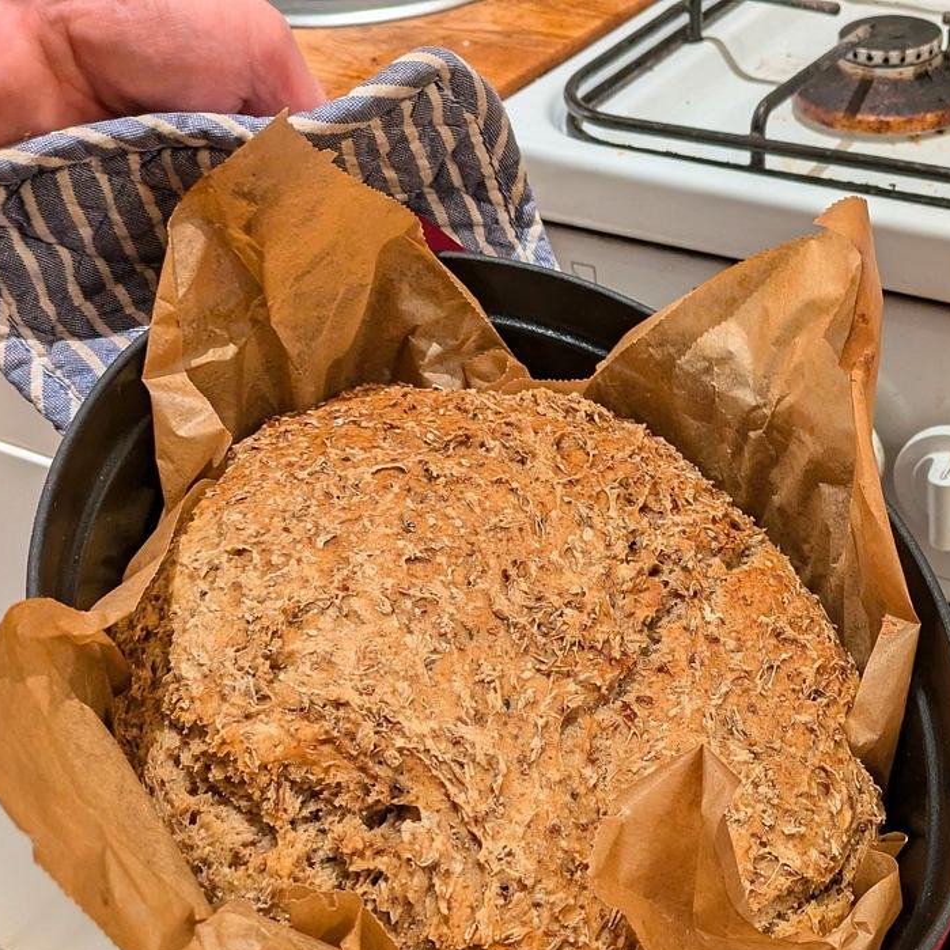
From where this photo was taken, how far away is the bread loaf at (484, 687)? The camera sees the bread loaf at (484, 687) at a depth of 57.7 centimetres.
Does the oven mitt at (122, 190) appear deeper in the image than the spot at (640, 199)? nope
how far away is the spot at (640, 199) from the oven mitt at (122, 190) The vector from the oven mitt at (122, 190) to the spot at (640, 199) has a length of 20.6 centimetres.
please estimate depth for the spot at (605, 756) The camera sees the spot at (605, 756) at a depth of 58.5 centimetres.
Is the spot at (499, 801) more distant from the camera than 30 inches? nope
